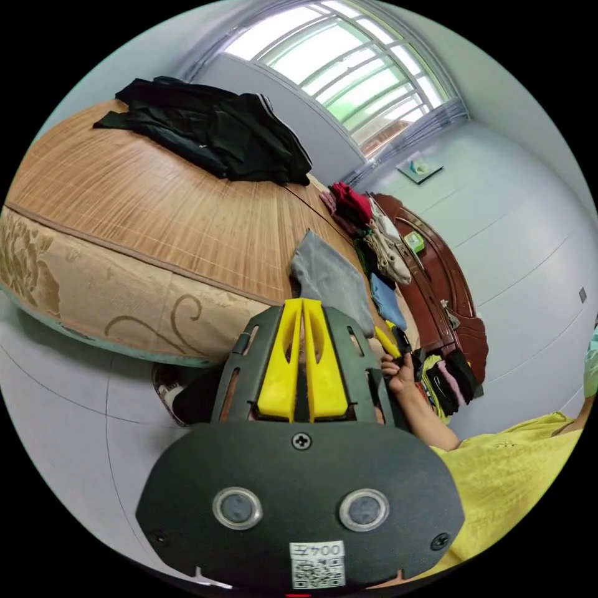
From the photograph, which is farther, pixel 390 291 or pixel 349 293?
pixel 390 291

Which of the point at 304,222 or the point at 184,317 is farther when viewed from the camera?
the point at 304,222

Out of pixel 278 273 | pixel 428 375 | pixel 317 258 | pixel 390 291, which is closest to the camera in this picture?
pixel 278 273

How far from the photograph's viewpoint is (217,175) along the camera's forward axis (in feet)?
1.42

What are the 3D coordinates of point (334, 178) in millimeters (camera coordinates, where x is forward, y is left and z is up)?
(2063, -449, 1762)

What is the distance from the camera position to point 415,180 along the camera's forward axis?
1.57 meters

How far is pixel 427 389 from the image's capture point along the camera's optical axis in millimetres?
746

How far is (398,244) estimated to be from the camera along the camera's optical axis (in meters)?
1.40

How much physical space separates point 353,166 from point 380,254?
5.997 feet

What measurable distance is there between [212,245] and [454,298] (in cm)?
156.5

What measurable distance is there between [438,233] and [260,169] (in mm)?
1616

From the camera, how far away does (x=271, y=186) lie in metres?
0.68

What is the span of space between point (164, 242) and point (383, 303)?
95.4cm

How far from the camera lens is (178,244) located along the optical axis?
261 mm

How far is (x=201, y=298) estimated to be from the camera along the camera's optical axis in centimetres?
26.5

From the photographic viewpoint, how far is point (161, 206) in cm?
25.7

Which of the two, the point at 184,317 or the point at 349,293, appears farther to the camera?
the point at 349,293

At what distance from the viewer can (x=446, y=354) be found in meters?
0.92

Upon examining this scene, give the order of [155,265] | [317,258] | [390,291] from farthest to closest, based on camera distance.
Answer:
[390,291]
[317,258]
[155,265]

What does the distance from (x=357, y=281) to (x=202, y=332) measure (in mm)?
566

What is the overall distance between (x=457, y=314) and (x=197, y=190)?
5.368 feet

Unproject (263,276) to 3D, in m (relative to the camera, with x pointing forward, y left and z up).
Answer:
(0.389, 0.086, 0.066)

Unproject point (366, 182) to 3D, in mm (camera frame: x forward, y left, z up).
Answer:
(2088, -932, 1765)
